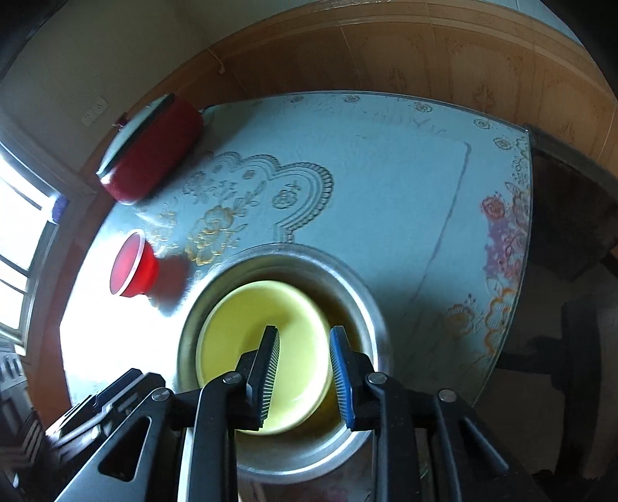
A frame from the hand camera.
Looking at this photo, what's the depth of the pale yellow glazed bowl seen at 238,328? The camera is separated from the pale yellow glazed bowl seen at 238,328 by 19.4 centimeters.
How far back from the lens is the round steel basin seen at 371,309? Measured from the camera, the round steel basin seen at 371,309 is 13.8 centimeters away.
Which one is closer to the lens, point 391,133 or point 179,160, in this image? Of point 179,160 and point 391,133, the one nearer the lens is point 391,133.
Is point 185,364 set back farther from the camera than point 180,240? No.
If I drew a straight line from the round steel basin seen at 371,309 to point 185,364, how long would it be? As the crow flies, the round steel basin seen at 371,309 to point 185,364 is 15.9 centimeters.
